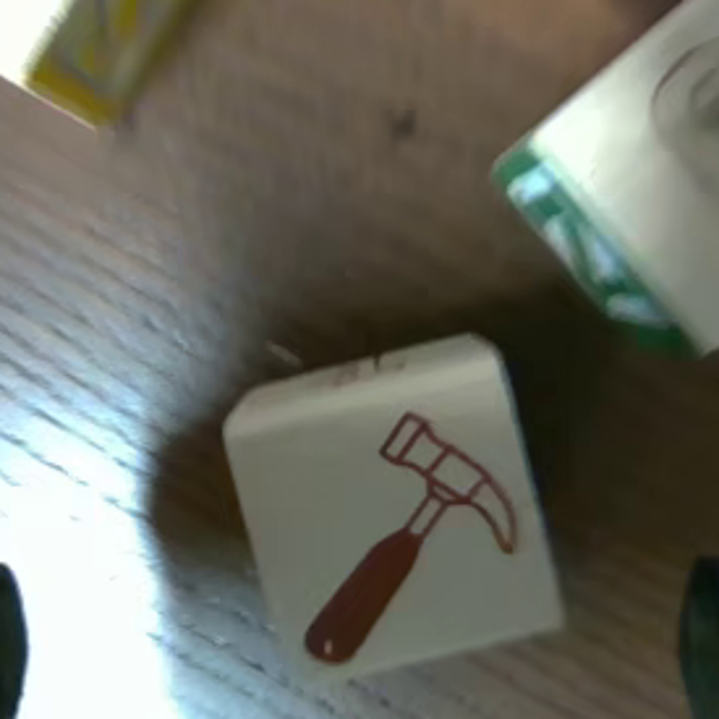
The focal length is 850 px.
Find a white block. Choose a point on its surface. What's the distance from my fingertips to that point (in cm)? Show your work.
Where the fingertips would meet: at (335, 637), depth ≈ 9.5 cm
White block: at (377, 451), depth ≈ 8.9 cm
Ahead = object depth − fingertip depth = 8.9 − 9.5 = -0.6 cm
Right of the fingertips ≈ 0.4 cm
Down from the fingertips ≈ -2.2 cm
Straight-line distance = √(ahead² + right² + down²) = √((-0.6)² + 0.4² + (-2.2)²) = 2.3 cm
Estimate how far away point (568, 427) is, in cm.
11.7
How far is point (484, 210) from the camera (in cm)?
11.6
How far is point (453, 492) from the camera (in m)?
0.089
